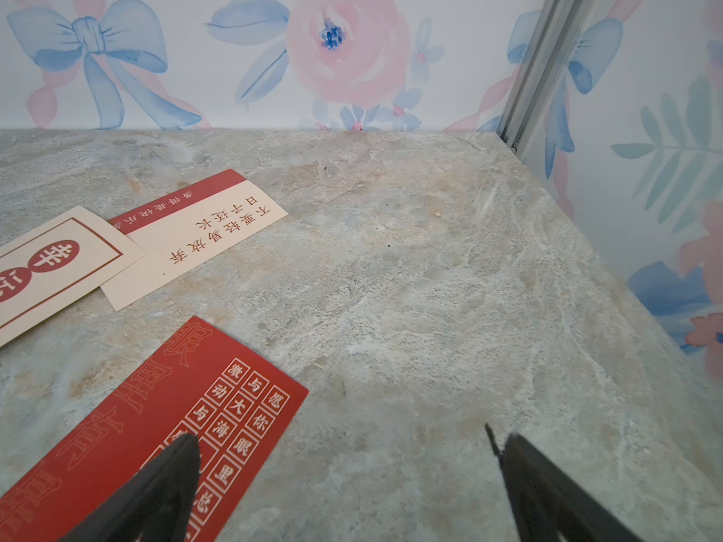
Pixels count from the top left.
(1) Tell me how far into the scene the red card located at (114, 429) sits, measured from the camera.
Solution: ~162 mm
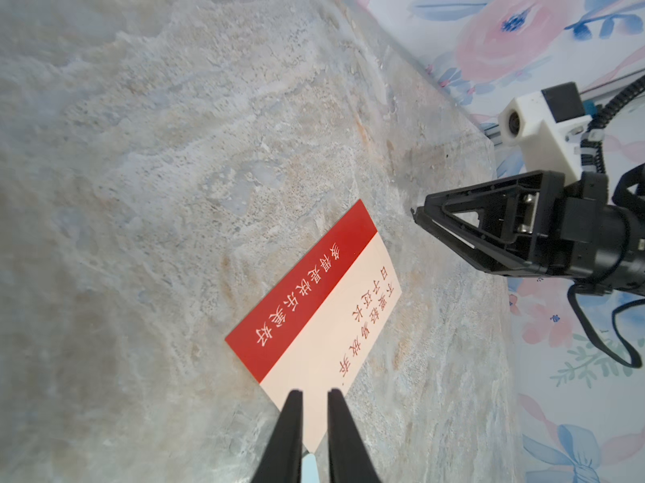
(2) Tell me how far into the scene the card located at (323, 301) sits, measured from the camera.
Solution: ~185 mm
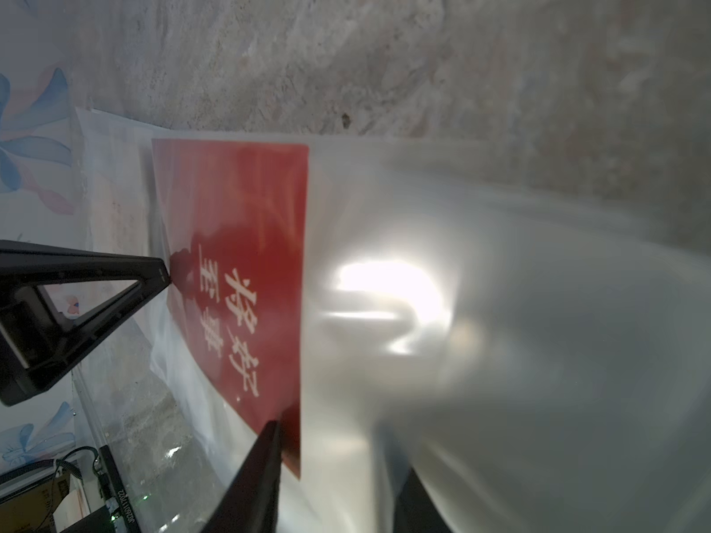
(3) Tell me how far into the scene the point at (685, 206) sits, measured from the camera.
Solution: ~64 mm
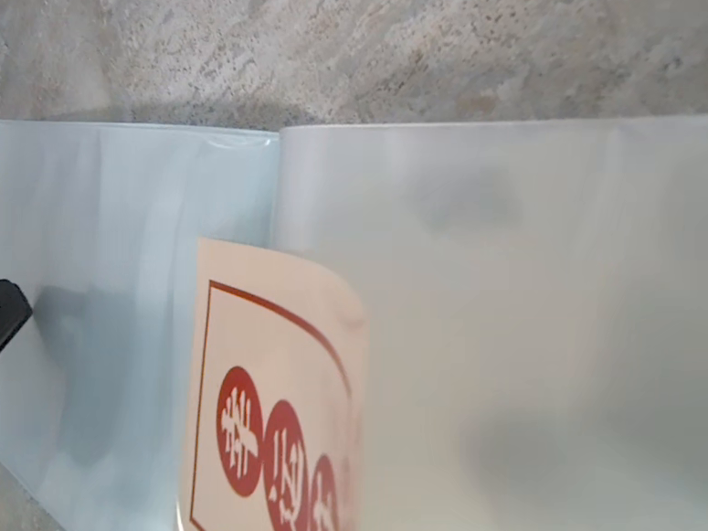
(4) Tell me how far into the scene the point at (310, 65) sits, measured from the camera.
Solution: ~190 mm
